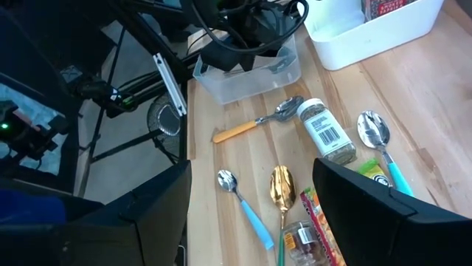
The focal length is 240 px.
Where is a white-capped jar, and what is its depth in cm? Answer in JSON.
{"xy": [333, 142], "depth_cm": 33.1}
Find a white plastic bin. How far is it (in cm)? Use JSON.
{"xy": [233, 85], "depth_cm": 46.9}
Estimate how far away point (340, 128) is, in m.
0.34
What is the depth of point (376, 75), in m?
0.39
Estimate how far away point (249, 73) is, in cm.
43.9
